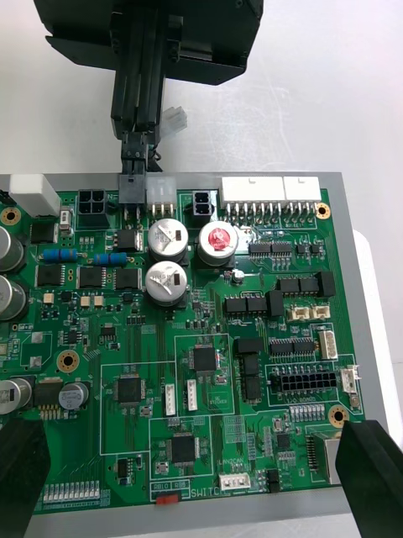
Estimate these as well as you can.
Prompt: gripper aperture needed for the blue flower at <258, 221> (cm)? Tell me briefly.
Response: This photo doesn't show any blue flower.

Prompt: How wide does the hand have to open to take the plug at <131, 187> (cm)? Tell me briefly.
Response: The width across the plug at <131, 187> works out to 1.2 cm.

